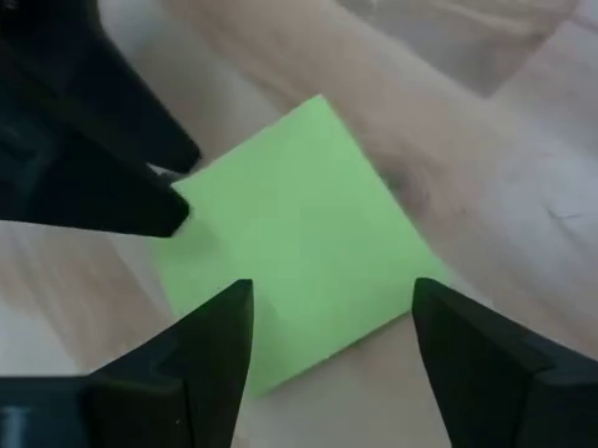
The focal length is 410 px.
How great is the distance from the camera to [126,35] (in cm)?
19.8

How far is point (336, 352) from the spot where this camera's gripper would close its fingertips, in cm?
3.1

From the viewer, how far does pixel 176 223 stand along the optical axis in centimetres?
12.3

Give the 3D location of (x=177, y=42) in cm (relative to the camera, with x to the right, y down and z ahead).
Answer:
(-5.6, -8.3, 18.4)

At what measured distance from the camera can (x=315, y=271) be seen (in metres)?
0.14

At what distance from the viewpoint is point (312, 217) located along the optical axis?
0.454 ft

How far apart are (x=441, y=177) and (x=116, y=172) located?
0.10 m

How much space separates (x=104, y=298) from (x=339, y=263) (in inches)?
4.20

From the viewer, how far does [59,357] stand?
0.577ft

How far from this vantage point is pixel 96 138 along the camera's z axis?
3.83 inches

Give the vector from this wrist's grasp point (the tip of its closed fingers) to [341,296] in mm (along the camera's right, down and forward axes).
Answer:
(5, 5, 23)

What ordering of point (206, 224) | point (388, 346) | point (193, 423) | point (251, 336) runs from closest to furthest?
point (193, 423), point (251, 336), point (388, 346), point (206, 224)

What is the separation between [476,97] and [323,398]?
108 millimetres

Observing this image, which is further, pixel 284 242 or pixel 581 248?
pixel 284 242

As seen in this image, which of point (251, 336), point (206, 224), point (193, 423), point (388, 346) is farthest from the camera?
point (206, 224)

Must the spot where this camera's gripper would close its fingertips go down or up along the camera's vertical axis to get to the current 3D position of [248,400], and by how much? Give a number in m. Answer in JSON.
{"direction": "down", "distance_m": 0.042}

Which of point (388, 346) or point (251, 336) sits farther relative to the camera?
point (388, 346)

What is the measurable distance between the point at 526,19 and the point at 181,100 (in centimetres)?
13.3

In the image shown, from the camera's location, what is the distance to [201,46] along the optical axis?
6.98 inches

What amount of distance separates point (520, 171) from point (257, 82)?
0.10 m

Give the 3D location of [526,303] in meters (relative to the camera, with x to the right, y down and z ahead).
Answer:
(0.063, 0.022, 0.112)

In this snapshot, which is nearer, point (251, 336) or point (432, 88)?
point (251, 336)

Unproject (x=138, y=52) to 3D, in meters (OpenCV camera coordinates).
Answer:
(-0.077, -0.082, 0.192)

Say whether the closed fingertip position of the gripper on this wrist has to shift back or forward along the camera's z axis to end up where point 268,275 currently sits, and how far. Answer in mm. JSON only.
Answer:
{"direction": "forward", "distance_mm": 32}

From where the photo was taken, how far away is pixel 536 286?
0.369ft

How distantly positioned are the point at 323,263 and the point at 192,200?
54mm

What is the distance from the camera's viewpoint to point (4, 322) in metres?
0.19
